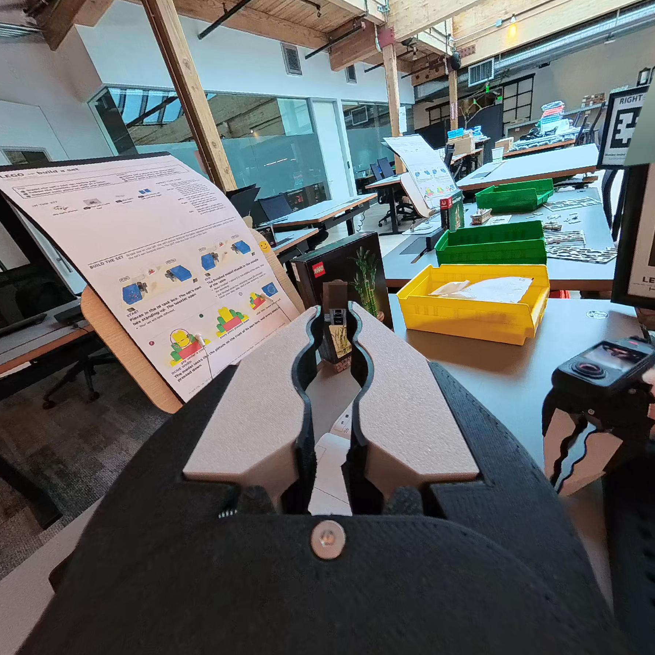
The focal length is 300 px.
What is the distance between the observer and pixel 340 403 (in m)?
0.580

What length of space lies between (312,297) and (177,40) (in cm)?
334.3

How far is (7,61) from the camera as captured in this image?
10.419 feet

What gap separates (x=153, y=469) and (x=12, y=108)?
4.917 m

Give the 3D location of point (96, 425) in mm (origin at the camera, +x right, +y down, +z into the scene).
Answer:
(-1531, 656, 2001)

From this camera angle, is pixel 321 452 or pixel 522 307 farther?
pixel 522 307

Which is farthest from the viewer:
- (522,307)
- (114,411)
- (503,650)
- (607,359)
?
(114,411)

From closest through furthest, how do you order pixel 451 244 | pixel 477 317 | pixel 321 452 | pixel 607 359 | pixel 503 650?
pixel 503 650
pixel 607 359
pixel 321 452
pixel 477 317
pixel 451 244

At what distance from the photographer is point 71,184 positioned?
47.0cm

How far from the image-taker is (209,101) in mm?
4337

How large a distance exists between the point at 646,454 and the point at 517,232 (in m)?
0.804

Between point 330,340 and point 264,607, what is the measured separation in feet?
1.950

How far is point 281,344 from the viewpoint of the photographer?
10.5 cm

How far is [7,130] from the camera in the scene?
307.2cm

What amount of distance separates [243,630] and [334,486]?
43.0cm

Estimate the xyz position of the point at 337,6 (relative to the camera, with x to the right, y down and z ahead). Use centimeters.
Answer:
(16.9, -533.4, 506.3)

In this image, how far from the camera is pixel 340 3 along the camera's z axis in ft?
14.573

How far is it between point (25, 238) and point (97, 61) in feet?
6.603

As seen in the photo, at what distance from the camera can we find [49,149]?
342.6cm

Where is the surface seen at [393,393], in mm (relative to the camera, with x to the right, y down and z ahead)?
(19, 19, 83)

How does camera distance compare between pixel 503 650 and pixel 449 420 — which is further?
pixel 449 420

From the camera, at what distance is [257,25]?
15.480 feet

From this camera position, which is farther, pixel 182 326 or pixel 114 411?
pixel 114 411
